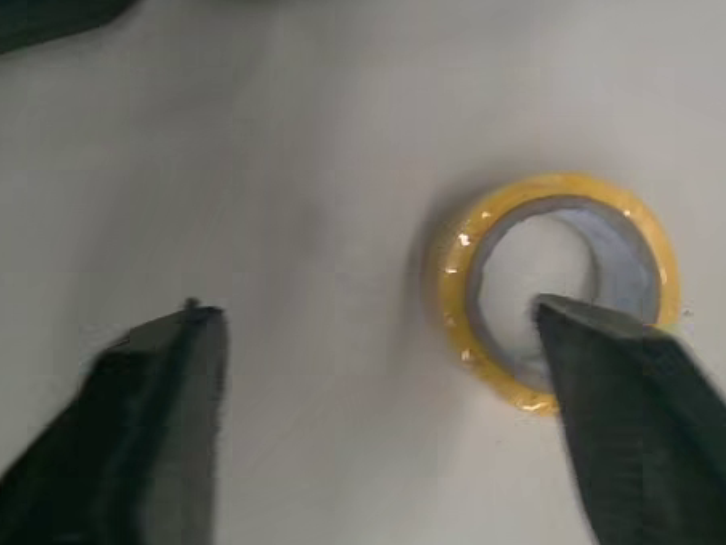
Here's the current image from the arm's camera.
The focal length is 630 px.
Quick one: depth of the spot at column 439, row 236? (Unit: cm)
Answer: roughly 13.5 centimeters
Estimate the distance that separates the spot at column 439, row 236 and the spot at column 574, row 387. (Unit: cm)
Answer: roughly 5.2 centimeters
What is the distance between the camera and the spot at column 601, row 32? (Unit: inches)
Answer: roughly 5.4 inches
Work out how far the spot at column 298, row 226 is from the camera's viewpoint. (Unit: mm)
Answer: roughly 133 millimeters
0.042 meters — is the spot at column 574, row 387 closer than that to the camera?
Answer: no
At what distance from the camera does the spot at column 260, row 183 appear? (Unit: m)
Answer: roughly 0.132 meters
